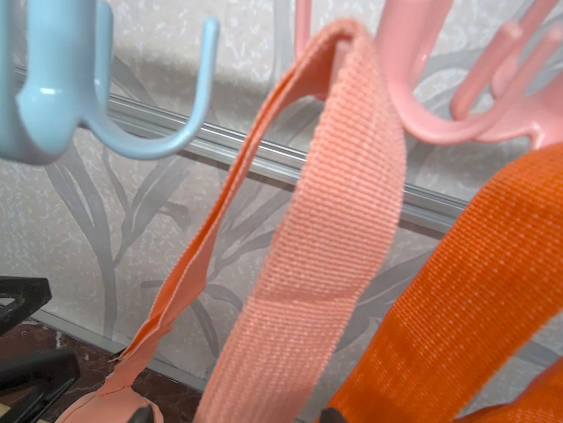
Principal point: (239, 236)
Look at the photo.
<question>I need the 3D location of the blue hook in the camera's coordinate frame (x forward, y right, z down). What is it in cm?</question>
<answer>[7.5, -4.9, -2.5]</answer>
